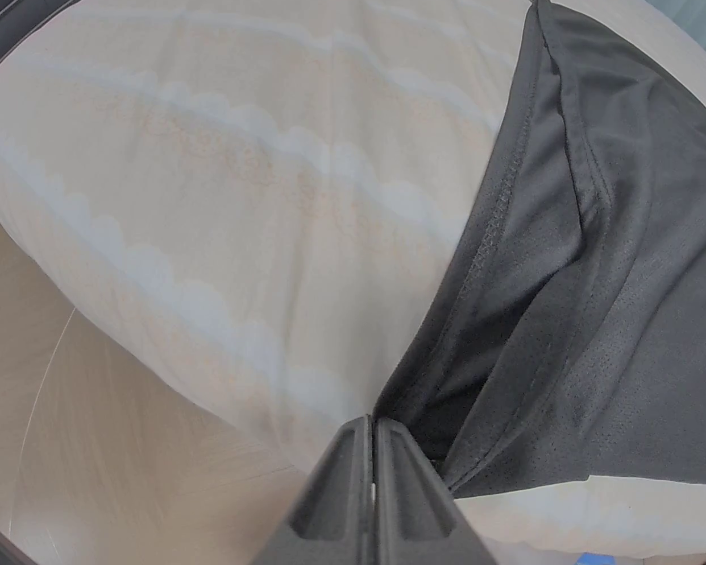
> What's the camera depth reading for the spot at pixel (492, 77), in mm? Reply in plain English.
From the look of it, the spot at pixel (492, 77) is 138 mm from the camera.
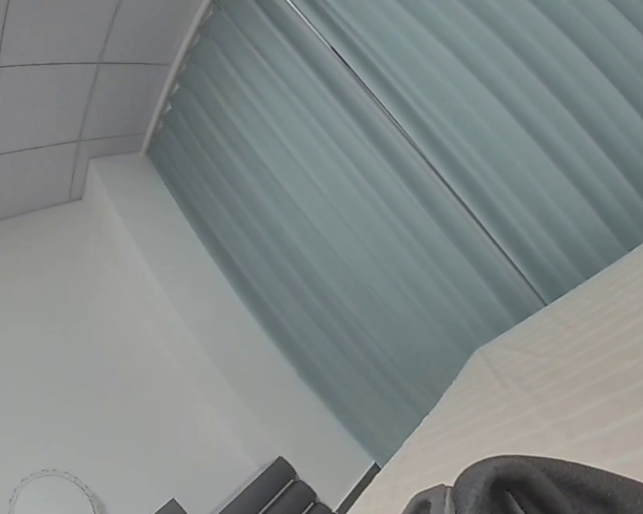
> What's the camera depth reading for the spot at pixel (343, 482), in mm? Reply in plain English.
From the look of it, the spot at pixel (343, 482) is 2391 mm from the camera.
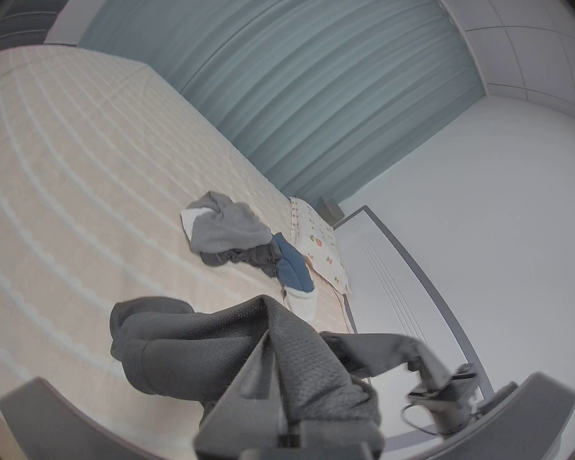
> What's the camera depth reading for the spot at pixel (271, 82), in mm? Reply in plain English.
From the look of it, the spot at pixel (271, 82) is 1139 mm from the camera.
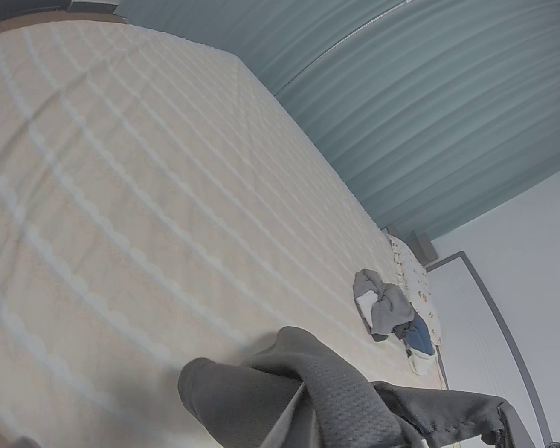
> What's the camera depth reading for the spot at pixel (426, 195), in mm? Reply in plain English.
From the look of it, the spot at pixel (426, 195) is 1497 mm from the camera.
